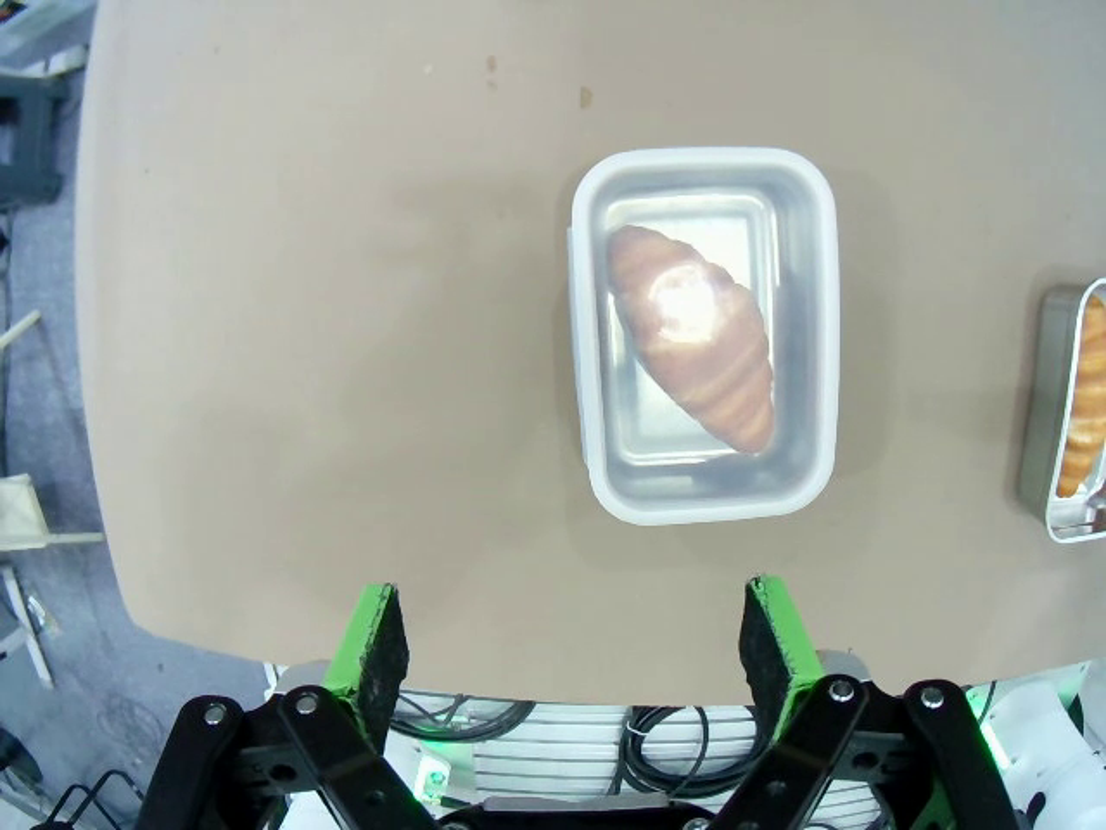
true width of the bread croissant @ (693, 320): 6.7 centimetres
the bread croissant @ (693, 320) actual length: 12.9 centimetres
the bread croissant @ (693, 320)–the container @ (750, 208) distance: 8.7 centimetres
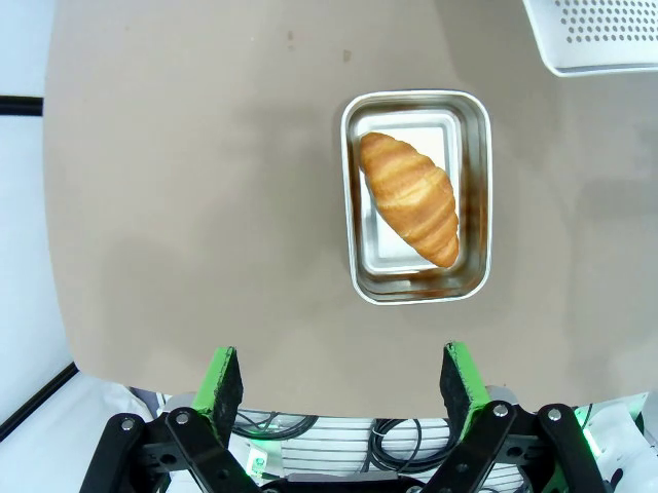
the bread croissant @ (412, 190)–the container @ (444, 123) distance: 8.5 centimetres
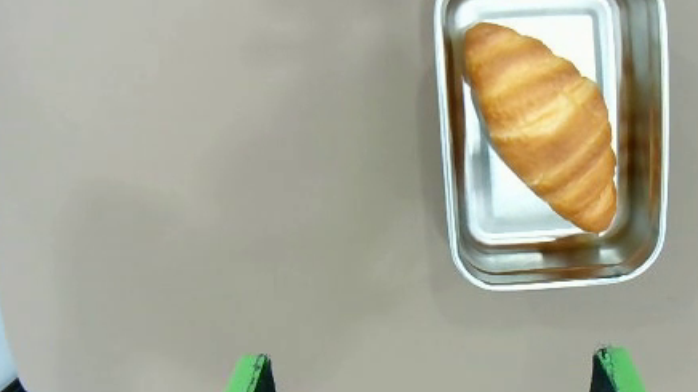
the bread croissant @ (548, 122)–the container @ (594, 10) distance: 8.9 centimetres
